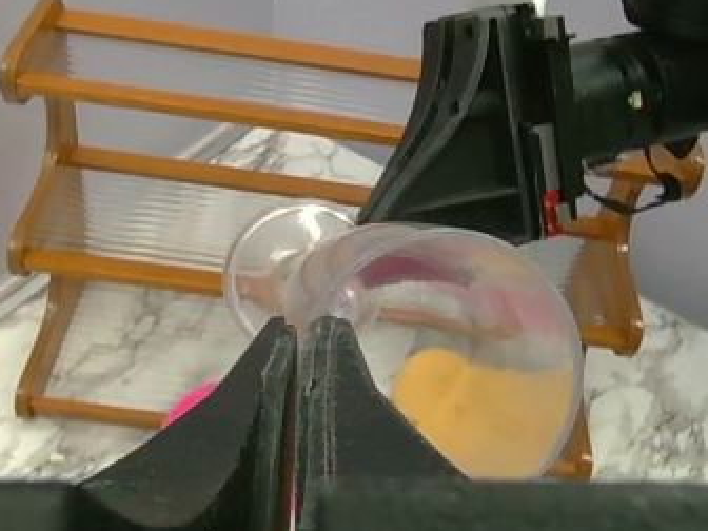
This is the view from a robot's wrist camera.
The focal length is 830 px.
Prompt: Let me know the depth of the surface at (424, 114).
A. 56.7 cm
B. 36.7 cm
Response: B. 36.7 cm

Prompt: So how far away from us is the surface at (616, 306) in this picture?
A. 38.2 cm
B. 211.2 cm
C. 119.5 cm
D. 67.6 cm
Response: D. 67.6 cm

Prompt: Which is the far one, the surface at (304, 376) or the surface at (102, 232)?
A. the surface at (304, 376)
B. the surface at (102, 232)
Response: B. the surface at (102, 232)

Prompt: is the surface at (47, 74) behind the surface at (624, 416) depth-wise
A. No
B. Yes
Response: A. No

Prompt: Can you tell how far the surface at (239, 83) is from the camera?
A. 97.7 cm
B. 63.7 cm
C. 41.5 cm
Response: B. 63.7 cm

